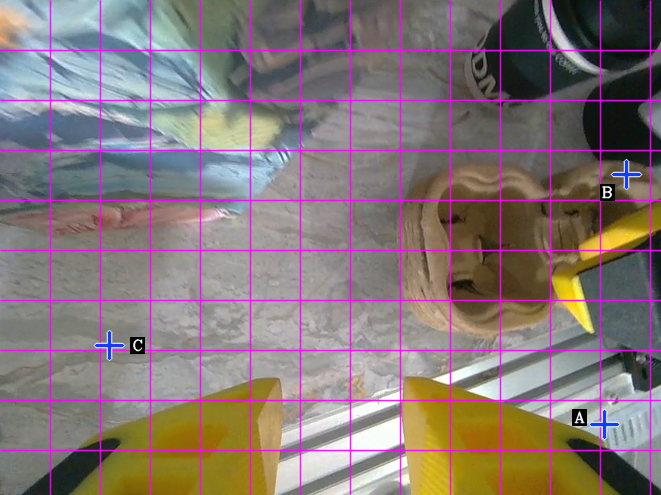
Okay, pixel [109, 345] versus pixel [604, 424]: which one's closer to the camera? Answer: pixel [109, 345]
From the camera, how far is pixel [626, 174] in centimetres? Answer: 29.7 cm
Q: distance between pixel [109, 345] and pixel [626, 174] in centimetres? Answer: 37.3 cm
